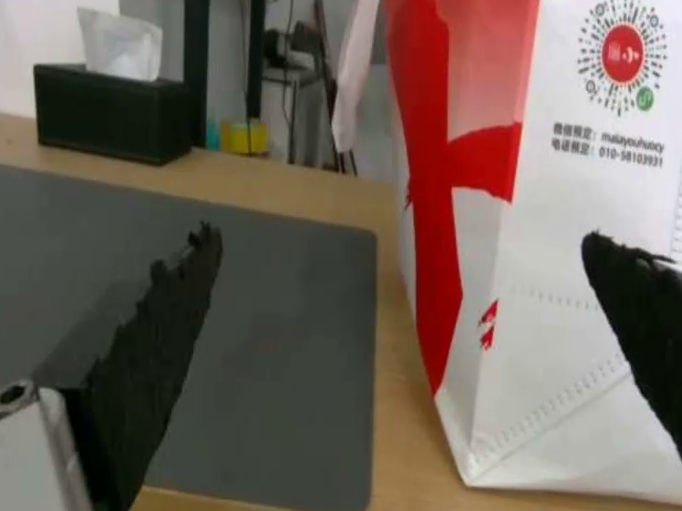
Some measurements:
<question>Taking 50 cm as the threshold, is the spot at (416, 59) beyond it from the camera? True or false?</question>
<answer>False</answer>
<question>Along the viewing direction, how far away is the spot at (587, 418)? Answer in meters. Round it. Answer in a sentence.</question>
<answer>The spot at (587, 418) sits 0.24 m from the camera.</answer>
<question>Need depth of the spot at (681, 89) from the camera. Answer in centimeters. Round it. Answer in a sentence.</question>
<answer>The spot at (681, 89) appears at a camera distance of 21 cm.</answer>
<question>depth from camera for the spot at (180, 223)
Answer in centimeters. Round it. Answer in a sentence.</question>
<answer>Relative to the camera, the spot at (180, 223) sits at a depth of 54 cm.</answer>
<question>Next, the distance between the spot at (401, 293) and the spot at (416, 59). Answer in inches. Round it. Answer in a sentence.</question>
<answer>From the spot at (401, 293) to the spot at (416, 59) it is 9 in.</answer>
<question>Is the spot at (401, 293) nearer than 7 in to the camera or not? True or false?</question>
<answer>False</answer>
